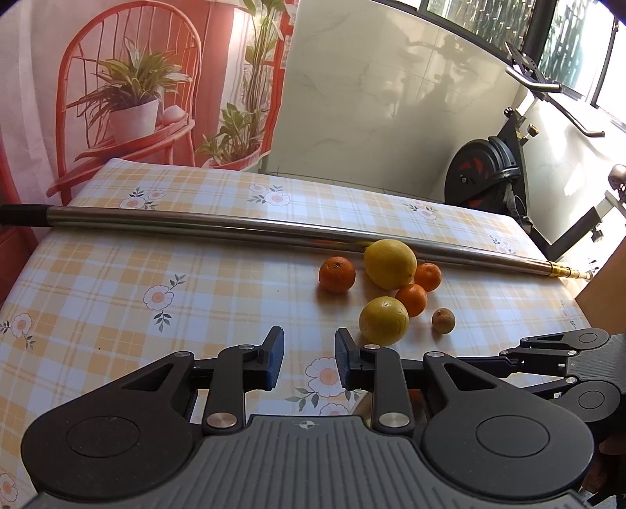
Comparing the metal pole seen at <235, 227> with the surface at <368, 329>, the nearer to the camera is the surface at <368, 329>.
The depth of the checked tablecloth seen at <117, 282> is 0.259 metres.
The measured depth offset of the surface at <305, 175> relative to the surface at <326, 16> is 0.542 metres.
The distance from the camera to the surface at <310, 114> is 1.240 metres.
